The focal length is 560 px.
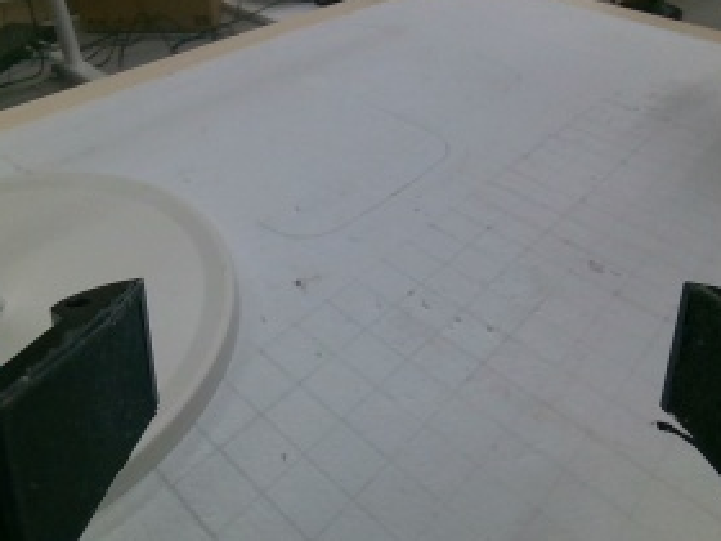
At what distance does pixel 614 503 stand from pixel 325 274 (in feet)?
0.492

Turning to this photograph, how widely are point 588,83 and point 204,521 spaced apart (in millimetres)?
417

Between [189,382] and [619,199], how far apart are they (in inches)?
10.02

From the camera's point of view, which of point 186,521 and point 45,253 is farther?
point 45,253

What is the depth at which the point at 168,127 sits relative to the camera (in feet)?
1.205

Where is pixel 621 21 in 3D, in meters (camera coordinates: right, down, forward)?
(0.259, -0.247, 0.557)

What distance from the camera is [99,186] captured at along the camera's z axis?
29.4 cm

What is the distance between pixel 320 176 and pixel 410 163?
56 millimetres

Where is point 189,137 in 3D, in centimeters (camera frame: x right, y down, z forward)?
(-11.0, -8.5, 35.9)

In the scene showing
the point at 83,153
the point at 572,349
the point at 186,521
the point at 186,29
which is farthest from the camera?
the point at 186,29

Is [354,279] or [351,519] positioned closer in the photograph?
[351,519]

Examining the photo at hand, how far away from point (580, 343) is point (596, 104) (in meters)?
0.245

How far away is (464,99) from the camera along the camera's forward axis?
0.411 m

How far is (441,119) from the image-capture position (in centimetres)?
38.7

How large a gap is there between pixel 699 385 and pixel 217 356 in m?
0.169

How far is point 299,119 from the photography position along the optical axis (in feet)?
1.250

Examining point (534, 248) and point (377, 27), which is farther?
point (377, 27)

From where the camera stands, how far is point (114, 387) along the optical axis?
7.9 cm

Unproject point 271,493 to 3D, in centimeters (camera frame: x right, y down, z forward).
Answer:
(-3.0, 7.4, 18.6)

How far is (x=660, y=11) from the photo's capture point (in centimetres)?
252.7

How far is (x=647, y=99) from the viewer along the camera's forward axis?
423mm

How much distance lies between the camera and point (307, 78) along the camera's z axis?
1.413ft

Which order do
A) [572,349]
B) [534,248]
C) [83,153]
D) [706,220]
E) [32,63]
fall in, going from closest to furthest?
[572,349] < [534,248] < [706,220] < [83,153] < [32,63]
